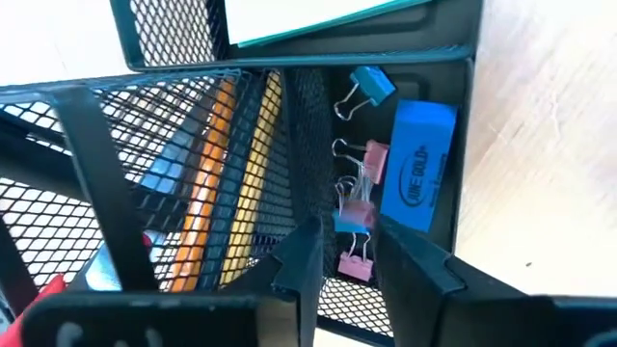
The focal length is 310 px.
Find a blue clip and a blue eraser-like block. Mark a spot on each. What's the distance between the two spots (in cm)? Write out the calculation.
Blue clip: at (369, 78), depth ≈ 12.2 cm
Blue eraser-like block: at (425, 120), depth ≈ 11.5 cm
Offset across the image ≈ 2.6 cm
Depth offset = 12.2 − 11.5 = 0.7 cm
Distance = √(offset across the image² + depth offset²) = √(2.6² + 0.7²) = 2.7 cm
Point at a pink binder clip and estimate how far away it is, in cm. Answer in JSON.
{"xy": [354, 265], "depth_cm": 15.5}
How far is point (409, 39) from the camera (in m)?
0.114
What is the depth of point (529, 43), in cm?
10.0
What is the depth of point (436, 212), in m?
0.128
